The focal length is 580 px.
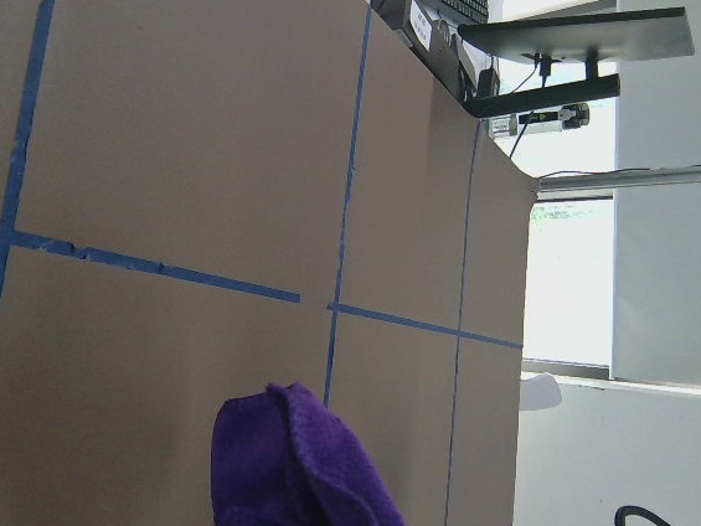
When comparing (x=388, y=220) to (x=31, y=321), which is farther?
(x=388, y=220)

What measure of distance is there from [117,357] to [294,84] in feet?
1.113

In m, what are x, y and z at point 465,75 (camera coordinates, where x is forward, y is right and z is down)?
(1.045, 0.208, -0.340)

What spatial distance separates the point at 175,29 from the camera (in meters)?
0.478

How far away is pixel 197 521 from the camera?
1.665 feet

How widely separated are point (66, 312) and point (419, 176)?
58.3 cm

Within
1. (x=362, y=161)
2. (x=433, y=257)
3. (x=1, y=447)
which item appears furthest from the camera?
(x=433, y=257)

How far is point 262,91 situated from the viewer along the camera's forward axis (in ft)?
1.871

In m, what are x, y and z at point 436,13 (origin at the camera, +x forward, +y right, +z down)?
(1.061, 0.157, -0.460)

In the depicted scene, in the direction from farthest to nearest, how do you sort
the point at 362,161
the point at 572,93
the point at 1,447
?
the point at 572,93, the point at 362,161, the point at 1,447

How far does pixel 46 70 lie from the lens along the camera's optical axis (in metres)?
0.387

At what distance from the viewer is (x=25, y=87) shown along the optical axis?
37.5 centimetres

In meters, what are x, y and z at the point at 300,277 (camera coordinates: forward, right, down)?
(0.627, -0.054, 0.016)

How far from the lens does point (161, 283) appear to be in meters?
0.471

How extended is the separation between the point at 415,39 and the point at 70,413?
755 mm

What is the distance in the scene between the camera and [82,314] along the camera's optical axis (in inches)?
16.21

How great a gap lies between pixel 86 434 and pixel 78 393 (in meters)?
0.032

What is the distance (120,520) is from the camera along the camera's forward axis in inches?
17.33

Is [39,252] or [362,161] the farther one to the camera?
[362,161]

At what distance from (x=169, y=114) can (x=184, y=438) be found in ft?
0.904

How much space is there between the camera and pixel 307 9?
2.071 feet

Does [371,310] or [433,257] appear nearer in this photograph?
[371,310]

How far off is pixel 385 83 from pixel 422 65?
0.397 ft
